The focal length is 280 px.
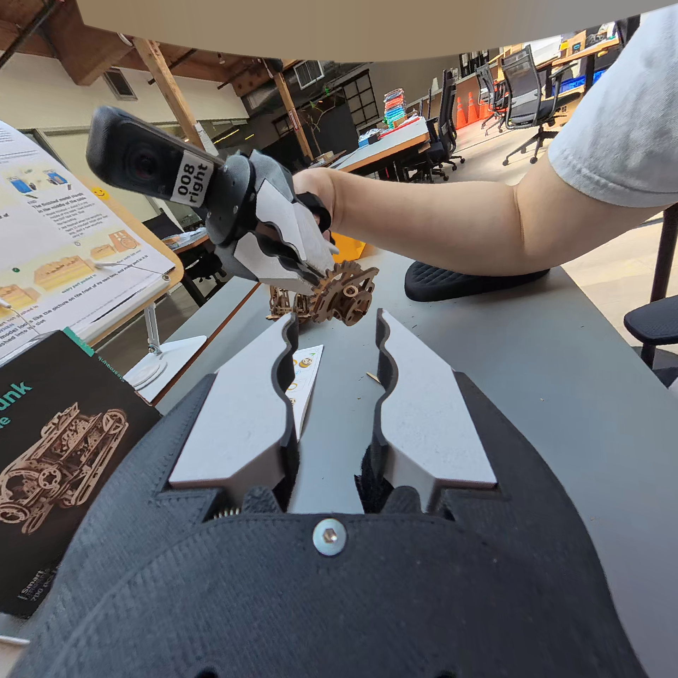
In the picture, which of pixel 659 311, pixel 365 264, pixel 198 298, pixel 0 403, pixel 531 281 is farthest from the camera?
pixel 198 298

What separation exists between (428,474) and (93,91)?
650.2cm

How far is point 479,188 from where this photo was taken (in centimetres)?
31.0

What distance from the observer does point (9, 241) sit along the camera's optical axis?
14.58 inches

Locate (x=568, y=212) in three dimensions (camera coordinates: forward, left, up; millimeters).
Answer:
(264, -212, 117)

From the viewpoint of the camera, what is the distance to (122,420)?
334mm

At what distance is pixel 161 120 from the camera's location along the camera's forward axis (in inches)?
194.22

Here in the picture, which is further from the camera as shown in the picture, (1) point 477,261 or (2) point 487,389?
(1) point 477,261

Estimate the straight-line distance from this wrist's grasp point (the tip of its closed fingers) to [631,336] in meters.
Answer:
1.439

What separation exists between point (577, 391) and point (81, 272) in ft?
2.015

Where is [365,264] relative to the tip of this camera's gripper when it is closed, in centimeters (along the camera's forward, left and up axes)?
(44.1, -5.6, 14.1)

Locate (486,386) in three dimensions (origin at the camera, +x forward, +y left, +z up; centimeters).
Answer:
(26.0, -13.5, -4.3)

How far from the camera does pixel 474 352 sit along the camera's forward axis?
0.977 feet

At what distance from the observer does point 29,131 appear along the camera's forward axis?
3.375 meters

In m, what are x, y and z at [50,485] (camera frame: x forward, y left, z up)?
(0.266, 0.270, -0.137)

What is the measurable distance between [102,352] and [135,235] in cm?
399.0

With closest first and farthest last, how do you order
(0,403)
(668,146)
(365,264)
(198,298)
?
(668,146) < (0,403) < (365,264) < (198,298)

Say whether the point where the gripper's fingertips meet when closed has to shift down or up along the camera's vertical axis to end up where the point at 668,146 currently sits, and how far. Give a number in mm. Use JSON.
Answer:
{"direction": "up", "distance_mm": 119}

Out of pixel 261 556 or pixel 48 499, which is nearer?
pixel 261 556

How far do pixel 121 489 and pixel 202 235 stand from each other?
8.718 feet

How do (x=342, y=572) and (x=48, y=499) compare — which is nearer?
(x=342, y=572)

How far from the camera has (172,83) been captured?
3767 mm

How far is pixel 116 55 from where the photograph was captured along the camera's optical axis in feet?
11.925

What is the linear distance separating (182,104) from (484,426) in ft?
17.796

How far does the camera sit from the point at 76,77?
3865 millimetres

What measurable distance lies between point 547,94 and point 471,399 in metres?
4.911

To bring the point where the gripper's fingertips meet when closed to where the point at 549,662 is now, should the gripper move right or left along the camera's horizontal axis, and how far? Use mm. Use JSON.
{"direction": "right", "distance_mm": 28}
